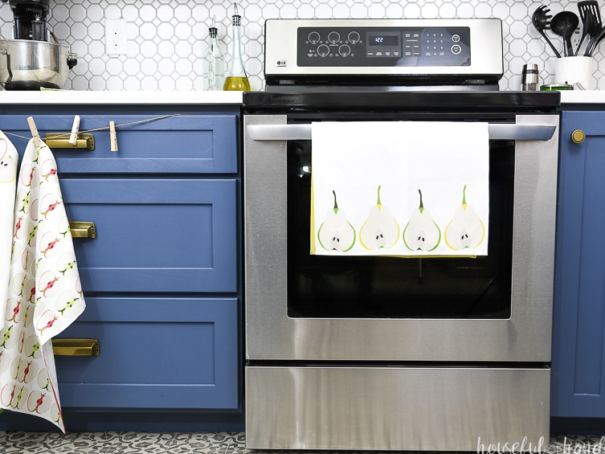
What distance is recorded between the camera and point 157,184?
125 centimetres

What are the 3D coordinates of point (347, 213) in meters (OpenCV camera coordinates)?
(0.09, -0.03, 1.14)

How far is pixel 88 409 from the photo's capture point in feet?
4.36

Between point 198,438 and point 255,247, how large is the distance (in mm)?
502

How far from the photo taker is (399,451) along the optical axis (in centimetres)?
128

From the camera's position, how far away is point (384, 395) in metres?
1.23

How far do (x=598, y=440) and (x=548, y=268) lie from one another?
18.3 inches

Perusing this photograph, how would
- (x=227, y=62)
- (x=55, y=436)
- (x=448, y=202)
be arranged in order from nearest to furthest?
1. (x=448, y=202)
2. (x=55, y=436)
3. (x=227, y=62)

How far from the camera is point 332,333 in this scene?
4.01 feet

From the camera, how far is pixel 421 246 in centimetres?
114

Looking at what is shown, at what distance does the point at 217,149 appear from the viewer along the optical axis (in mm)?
1233

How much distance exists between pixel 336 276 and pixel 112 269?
49cm

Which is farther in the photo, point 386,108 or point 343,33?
point 343,33

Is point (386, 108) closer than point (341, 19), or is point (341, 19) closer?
point (386, 108)

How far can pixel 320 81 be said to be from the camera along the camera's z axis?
144 cm

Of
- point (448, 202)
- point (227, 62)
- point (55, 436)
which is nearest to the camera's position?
point (448, 202)

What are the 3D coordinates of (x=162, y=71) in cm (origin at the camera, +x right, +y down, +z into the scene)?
(-42, -47, 173)

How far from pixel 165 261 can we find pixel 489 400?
2.50ft

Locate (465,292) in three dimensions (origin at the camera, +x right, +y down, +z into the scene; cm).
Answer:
(35, 14, 121)

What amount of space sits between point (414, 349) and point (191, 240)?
1.77 ft

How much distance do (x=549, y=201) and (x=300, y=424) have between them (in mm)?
712

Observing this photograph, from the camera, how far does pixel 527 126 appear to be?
3.73ft
